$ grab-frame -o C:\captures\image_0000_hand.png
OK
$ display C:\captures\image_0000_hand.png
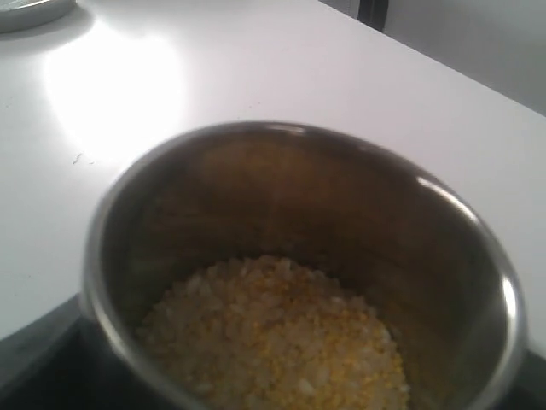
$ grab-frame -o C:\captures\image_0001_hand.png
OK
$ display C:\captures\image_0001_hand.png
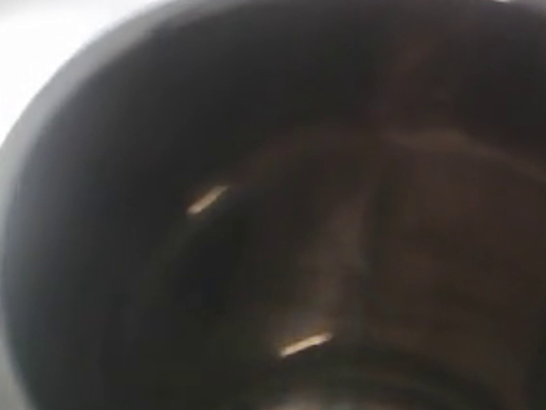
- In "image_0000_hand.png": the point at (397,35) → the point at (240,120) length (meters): 0.864
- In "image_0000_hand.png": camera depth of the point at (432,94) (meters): 0.497
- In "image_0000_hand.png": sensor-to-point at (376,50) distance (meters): 0.585
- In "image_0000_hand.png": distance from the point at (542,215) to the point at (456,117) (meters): 0.150
